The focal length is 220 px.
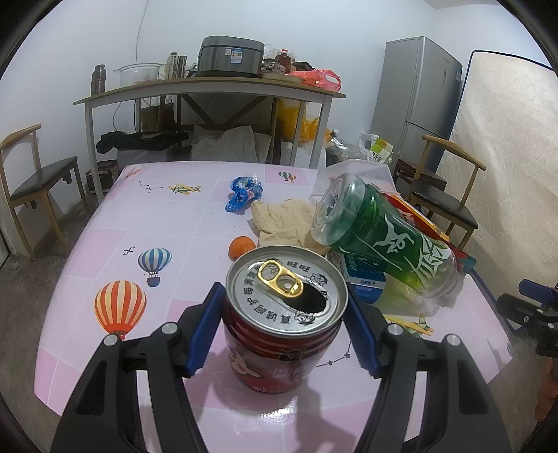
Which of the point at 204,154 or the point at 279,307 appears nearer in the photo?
the point at 279,307

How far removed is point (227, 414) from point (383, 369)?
0.118 metres

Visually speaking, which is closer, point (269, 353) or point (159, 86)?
point (269, 353)

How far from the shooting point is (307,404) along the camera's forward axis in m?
0.120

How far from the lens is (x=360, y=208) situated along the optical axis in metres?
0.162

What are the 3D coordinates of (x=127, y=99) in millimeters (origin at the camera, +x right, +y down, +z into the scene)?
(-671, -598, 633)

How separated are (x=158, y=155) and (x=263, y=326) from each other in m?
1.126

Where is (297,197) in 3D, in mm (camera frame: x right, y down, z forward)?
(36, -71, 405)

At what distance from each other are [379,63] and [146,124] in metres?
2.291

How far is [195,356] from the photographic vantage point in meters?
0.065

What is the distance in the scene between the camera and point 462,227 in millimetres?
742

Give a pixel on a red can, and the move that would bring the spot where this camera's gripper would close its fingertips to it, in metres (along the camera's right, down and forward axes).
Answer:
(284,352), offset (0.003, 0.017, -0.046)

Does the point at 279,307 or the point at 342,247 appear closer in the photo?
the point at 279,307

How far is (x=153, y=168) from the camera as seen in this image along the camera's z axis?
1.540 feet

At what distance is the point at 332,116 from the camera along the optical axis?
6.211 ft

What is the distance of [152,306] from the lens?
0.173 m

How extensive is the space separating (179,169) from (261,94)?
506 mm

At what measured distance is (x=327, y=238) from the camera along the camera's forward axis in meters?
0.183
